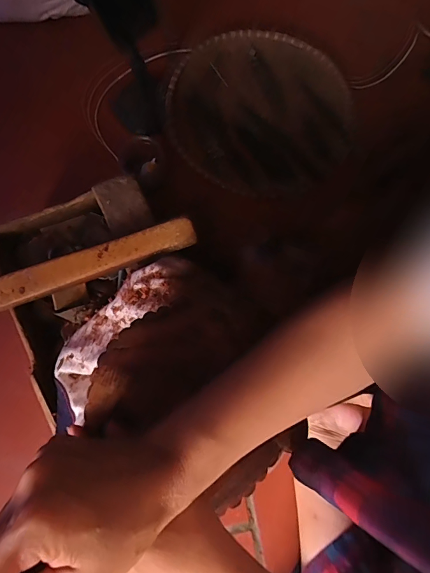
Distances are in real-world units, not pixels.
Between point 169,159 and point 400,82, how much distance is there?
1.468 feet

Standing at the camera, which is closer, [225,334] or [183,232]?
[225,334]

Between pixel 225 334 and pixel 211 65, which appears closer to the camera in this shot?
pixel 225 334

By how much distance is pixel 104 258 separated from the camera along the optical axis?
0.43 meters

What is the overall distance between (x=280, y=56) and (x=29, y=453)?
0.79 meters

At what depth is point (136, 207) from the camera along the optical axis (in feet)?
1.53

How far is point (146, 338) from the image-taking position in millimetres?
327

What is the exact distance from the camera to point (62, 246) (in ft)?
1.61

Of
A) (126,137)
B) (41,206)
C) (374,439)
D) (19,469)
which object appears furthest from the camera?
(41,206)

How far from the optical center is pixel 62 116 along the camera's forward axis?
68.1 centimetres

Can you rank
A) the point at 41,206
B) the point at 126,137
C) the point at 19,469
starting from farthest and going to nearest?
the point at 41,206
the point at 126,137
the point at 19,469

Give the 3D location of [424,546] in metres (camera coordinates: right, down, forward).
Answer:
(0.110, 0.136, 0.216)

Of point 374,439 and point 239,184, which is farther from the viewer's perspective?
point 239,184

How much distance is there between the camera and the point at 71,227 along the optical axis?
0.51m

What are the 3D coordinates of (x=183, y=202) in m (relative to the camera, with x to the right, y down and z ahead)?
(-0.055, -0.145, 0.592)

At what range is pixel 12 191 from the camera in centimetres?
76.7

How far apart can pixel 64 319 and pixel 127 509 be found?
13.31 inches

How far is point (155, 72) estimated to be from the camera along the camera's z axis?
0.58m

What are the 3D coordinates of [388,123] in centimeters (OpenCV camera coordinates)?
(29.7, -28.2, 59.8)

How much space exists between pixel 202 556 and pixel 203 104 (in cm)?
61.9

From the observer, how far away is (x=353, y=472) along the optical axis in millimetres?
275

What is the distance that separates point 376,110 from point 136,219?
1.547ft

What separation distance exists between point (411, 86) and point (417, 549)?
0.70 meters
